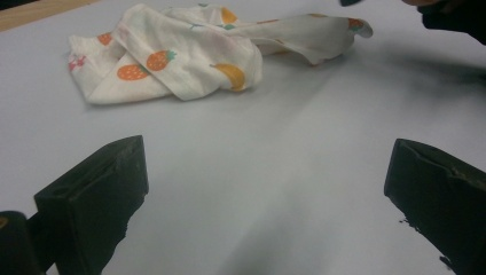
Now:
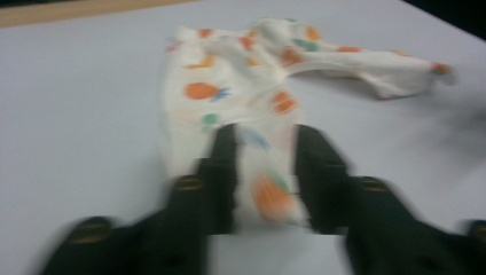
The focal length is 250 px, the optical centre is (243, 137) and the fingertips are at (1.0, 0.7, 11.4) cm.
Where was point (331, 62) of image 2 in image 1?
[255, 38]
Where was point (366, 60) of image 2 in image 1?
[284, 29]
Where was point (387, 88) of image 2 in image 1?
[314, 54]
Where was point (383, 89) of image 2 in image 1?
[310, 56]
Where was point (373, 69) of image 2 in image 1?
[293, 37]
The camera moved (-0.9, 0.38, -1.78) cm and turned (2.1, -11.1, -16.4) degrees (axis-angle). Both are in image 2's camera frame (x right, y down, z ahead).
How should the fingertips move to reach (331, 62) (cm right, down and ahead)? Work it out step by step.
In image 1: (255, 38)
Lens distortion: small
Corrected for the turn = (255, 38) rotated by (-2.1, 11.1, 16.4) degrees = (331, 59)
Disparity in y = 59 - 62 = -3 px, too small to triangulate
Estimated depth ≈ 28.0 cm
Right of the camera ≈ 10.0 cm
Down from the camera ≈ -8.5 cm
Offset = (right, down, depth) - fingertips = (10.0, -8.5, 28.0) - (1.0, 0.7, 11.4) = (9.0, -9.2, 16.6) cm
Between the fingers? no
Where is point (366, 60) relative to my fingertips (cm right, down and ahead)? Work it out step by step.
In image 1: (284, 29)
Lens distortion: small
Corrected for the turn = (284, 29) rotated by (-2.1, 11.1, 16.4) degrees = (364, 57)
Disparity in y = 57 - 60 = -3 px, too small to triangulate
Estimated depth ≈ 26.8 cm
Right of the camera ≈ 13.3 cm
Down from the camera ≈ -8.4 cm
Offset = (right, down, depth) - fingertips = (13.3, -8.4, 26.8) - (1.0, 0.7, 11.4) = (12.3, -9.1, 15.4) cm
Between the fingers? no
